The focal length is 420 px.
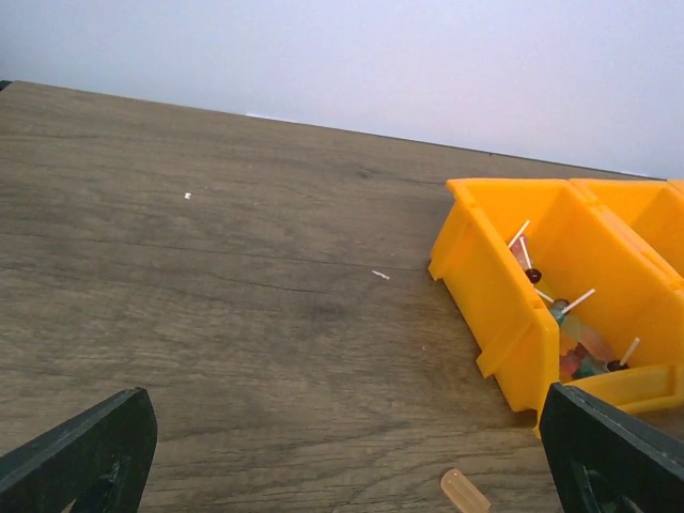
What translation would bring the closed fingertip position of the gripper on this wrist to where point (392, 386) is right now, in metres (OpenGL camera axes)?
(0.030, -0.048, -0.178)

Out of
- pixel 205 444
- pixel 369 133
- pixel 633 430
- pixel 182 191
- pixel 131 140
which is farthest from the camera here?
pixel 369 133

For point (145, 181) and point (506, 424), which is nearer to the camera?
point (506, 424)

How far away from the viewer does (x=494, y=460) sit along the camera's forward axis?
25.0 cm

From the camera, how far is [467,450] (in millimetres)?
251

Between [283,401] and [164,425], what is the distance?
0.067 metres

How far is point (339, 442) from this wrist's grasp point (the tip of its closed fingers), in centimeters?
16.1

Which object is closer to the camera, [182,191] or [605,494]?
[605,494]

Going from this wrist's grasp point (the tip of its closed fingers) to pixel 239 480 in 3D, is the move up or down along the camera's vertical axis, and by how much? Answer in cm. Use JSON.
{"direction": "down", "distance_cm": 8.0}

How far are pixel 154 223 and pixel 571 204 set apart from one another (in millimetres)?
340

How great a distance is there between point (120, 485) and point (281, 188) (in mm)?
342

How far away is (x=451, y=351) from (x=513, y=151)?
38.6cm

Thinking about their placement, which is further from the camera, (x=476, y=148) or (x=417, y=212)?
(x=476, y=148)

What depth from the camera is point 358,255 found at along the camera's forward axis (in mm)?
356

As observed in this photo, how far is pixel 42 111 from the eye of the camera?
42.1 cm

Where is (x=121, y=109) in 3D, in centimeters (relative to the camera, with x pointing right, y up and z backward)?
(-24.5, 16.4, -45.2)

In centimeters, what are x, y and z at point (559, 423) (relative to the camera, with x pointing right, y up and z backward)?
(4.5, -3.4, -8.7)

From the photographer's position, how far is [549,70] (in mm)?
500

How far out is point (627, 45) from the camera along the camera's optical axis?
0.484m

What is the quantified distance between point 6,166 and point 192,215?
16.5 cm

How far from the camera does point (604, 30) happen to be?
1.543 ft

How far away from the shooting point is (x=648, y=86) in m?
0.521

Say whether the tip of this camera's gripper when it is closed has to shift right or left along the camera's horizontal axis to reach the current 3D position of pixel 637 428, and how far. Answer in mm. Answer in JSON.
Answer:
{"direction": "right", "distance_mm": 48}

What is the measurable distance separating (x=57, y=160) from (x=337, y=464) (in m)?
0.353

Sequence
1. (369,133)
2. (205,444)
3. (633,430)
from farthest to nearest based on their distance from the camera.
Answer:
1. (369,133)
2. (205,444)
3. (633,430)

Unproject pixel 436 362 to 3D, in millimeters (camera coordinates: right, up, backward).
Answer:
(63, -72, -292)

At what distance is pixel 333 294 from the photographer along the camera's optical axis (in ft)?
1.048
